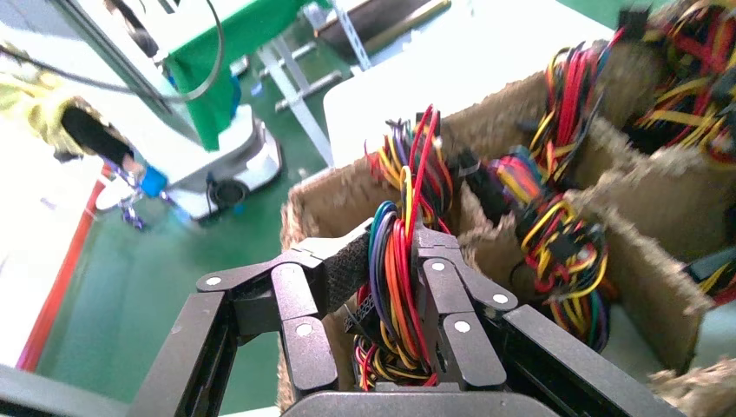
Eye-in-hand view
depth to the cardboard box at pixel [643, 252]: 19.3 centimetres.
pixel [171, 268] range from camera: 181.8 centimetres.
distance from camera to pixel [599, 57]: 22.6 centimetres.
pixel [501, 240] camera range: 22.0 centimetres.
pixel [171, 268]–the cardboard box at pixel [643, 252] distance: 198.1 centimetres.
